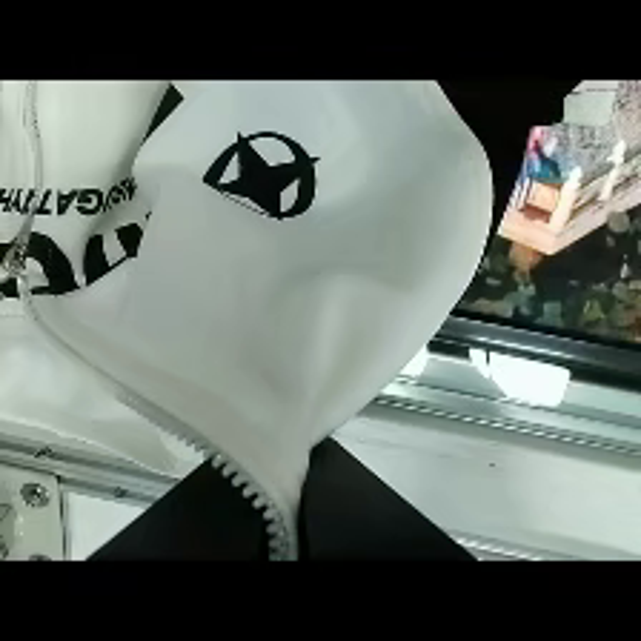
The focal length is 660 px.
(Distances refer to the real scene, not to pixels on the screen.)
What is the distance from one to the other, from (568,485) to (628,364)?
84 millimetres

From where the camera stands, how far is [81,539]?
0.484 metres

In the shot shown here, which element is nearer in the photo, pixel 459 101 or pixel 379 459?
pixel 459 101

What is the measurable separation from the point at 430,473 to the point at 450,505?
27 millimetres

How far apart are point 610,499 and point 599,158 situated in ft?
0.650

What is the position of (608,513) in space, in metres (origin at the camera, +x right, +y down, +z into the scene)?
(0.192, 0.092, 0.383)

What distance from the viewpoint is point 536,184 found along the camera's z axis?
0.297 meters

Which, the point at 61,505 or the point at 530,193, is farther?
the point at 61,505

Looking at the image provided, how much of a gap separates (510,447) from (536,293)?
98 mm

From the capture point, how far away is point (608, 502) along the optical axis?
1.243ft

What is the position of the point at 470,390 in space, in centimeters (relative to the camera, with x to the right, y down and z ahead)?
(10.6, 1.9, 36.0)

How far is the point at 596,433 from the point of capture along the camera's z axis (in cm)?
35.8

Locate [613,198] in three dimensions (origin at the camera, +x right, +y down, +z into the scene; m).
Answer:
(0.150, -0.070, 0.294)

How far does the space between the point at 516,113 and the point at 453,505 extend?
23.1cm

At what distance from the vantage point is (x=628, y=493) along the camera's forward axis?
1.224ft

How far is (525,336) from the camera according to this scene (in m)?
0.336

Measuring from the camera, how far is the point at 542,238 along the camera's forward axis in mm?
309

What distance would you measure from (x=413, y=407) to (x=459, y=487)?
64 millimetres

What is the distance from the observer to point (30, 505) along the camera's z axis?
470mm

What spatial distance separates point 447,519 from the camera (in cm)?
41.0

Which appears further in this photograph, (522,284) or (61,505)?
(61,505)
